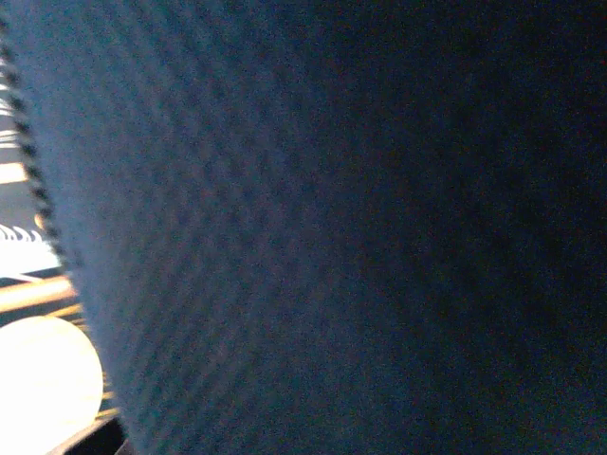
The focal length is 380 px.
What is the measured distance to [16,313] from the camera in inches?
27.54

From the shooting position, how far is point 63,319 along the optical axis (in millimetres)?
715

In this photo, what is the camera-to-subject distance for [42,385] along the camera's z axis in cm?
66.7

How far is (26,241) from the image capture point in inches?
27.37

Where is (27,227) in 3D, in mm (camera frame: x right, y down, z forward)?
(-488, -8, 658)

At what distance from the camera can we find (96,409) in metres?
0.673

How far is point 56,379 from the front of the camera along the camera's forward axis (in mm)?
676

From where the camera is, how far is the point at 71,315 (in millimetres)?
721

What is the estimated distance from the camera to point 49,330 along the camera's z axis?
2.305 feet

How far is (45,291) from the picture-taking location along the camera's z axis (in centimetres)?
72.6
